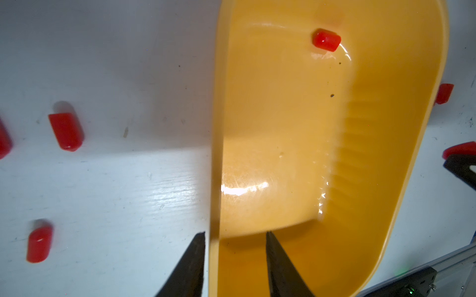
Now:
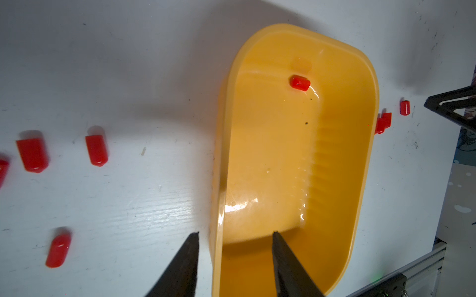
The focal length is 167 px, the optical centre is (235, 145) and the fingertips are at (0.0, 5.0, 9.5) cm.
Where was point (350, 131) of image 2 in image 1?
[395, 104]
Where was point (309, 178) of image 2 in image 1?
[331, 164]
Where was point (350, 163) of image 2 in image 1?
[391, 146]
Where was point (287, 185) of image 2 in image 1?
[305, 171]
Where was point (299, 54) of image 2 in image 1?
out of view
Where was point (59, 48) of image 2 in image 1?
out of view
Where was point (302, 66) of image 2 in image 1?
[332, 15]
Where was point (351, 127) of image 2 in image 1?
[397, 99]
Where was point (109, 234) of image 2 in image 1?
[96, 226]
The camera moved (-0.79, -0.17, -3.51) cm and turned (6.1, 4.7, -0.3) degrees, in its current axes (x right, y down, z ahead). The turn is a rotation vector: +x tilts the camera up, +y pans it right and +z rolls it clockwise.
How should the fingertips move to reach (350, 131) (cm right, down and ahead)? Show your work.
Match in image 1: (395, 104)
Lens distortion: small
Corrected for the turn = (395, 104) rotated by (-6.1, -4.7, 0.3) degrees = (368, 125)
Disparity in x = 368 − 350 = 18 px
Pixels from centre = 368 − 235 = 133 px
Depth = (focal length × move right − pixels from centre × move ahead) / disparity = (167 × (-0.79) − 133 × (-3.51)) / 18 = (-131.93 − (-466.83)) / 18 = 334.9 / 18 = 18.6 cm
Right of the camera = (x − centre x) × depth / focal length = (350 − 235) × 18.6 / 167 = 12.8 cm
Down from the camera = (y − centre y) × depth / focal length = (131 − 145) × 18.6 / 167 = -1.6 cm
From the fingertips = (right, down, depth) − fingertips = (12.8, -1.6, 18.6) − (0.0, 5.0, 9.5) = (12.8, -6.6, 9.1) cm
Between the fingers? no
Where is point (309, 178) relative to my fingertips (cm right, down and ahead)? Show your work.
Match in image 1: (331, 164)
Lens distortion: small
Corrected for the turn = (331, 164) rotated by (-6.1, -4.7, 0.3) degrees = (315, 182)
Disparity in x = 315 − 309 = 6 px, too small to triangulate
Estimated depth ≈ 22.6 cm
Right of the camera ≈ 9.9 cm
Down from the camera ≈ 4.2 cm
From the fingertips = (right, down, depth) − fingertips = (9.9, 4.2, 22.6) − (0.0, 5.0, 9.5) = (9.9, -0.8, 13.1) cm
Between the fingers? no
